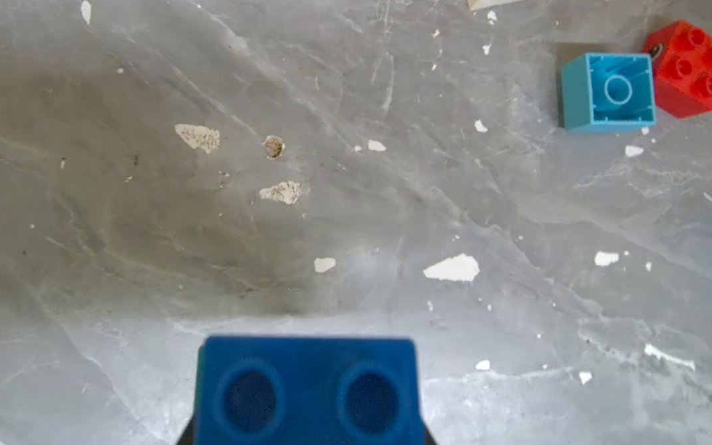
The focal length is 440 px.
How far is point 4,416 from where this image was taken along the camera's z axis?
0.19 metres

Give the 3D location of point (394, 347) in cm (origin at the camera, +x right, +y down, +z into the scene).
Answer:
(0.5, 1.8, 7.3)

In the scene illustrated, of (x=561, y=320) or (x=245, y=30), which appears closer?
(x=245, y=30)

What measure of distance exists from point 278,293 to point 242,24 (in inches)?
4.93

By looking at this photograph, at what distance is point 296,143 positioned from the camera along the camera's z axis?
8.40 inches

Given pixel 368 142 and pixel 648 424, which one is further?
pixel 648 424

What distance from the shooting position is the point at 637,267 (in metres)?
0.25

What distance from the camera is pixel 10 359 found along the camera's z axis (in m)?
0.19

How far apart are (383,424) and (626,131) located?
220 millimetres

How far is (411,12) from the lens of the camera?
0.22 m

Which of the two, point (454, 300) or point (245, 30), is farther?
point (454, 300)

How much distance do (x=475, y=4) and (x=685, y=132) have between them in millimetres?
127

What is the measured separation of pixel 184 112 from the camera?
0.665 feet

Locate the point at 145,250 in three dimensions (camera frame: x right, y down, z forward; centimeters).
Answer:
(-10.0, 1.2, 20.0)

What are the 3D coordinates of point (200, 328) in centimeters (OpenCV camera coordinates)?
(-7.3, 4.5, 20.6)

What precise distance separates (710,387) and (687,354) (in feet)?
0.06

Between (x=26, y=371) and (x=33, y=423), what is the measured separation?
0.02 metres

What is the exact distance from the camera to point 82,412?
0.20 metres

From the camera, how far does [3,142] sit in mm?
187

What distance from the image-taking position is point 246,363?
0.220 feet

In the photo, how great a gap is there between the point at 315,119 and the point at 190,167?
65 millimetres
